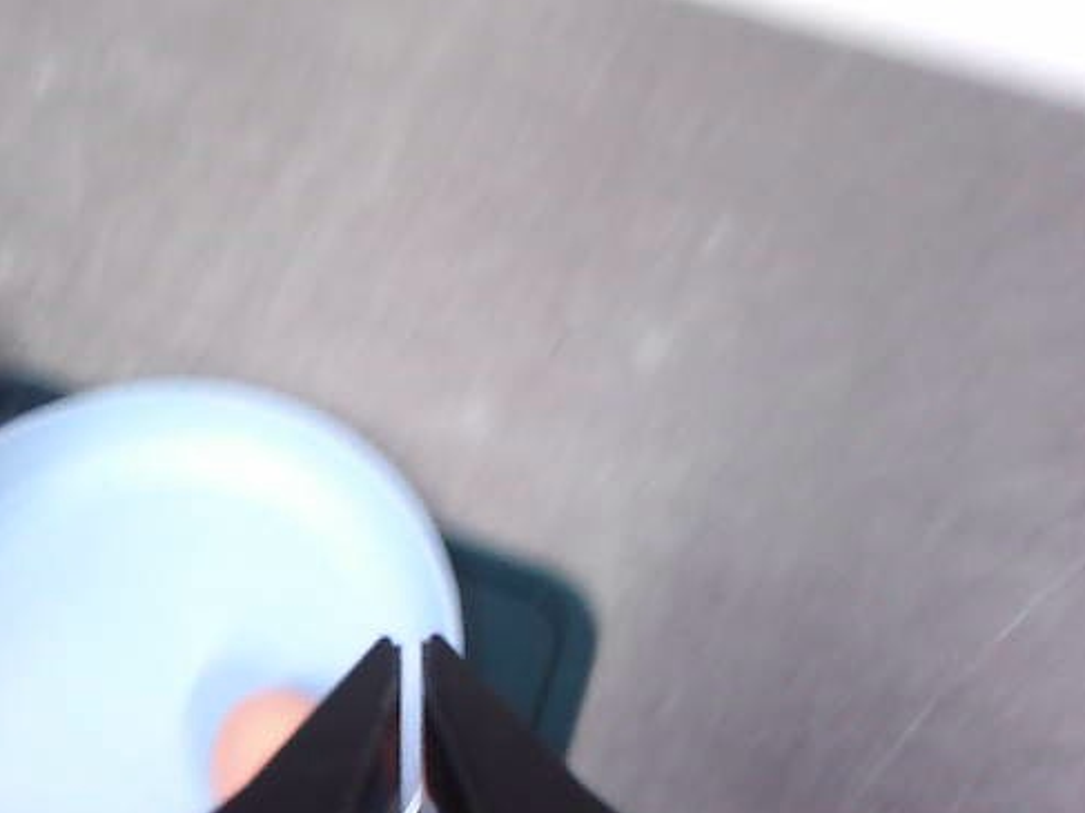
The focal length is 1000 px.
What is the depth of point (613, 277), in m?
0.472
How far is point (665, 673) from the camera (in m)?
0.364
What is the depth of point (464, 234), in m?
0.480
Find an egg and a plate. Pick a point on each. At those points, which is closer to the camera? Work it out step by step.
Egg: pixel (270, 716), depth ≈ 32.5 cm
Plate: pixel (148, 555), depth ≈ 36.2 cm
Comparison: 32.5 < 36.2
Closer: egg
